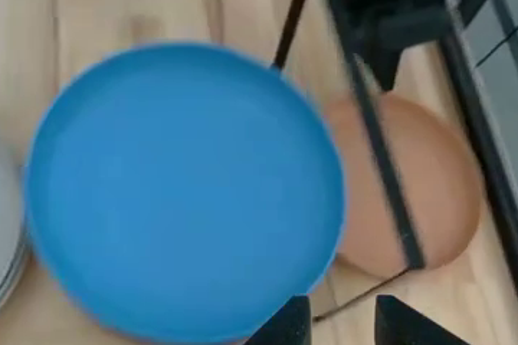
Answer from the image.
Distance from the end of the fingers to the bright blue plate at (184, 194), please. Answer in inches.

8.7in

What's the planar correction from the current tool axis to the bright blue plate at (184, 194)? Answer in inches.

left 3.5in / down 1.2in

